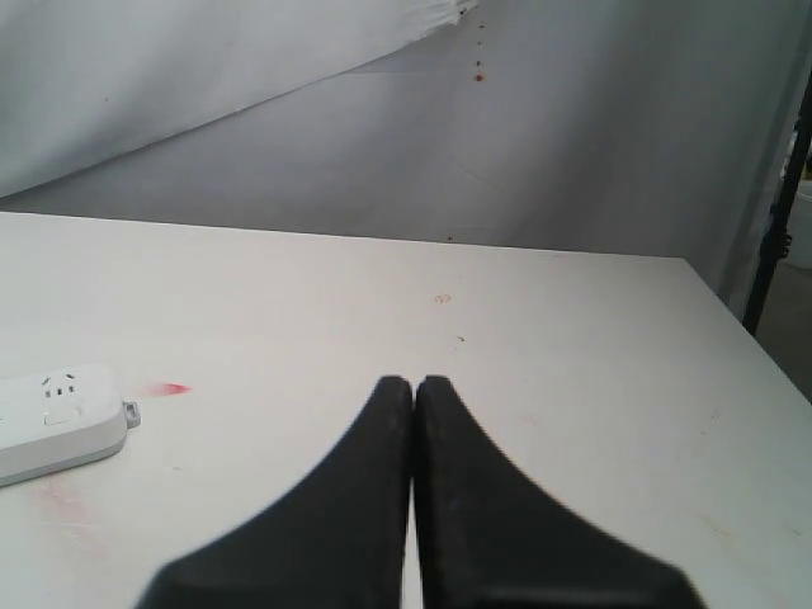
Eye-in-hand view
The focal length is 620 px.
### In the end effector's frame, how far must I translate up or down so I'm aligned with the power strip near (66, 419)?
Down: 126 millimetres.

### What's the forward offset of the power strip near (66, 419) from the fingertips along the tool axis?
About 208 millimetres.

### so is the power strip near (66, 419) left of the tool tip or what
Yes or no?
Yes.

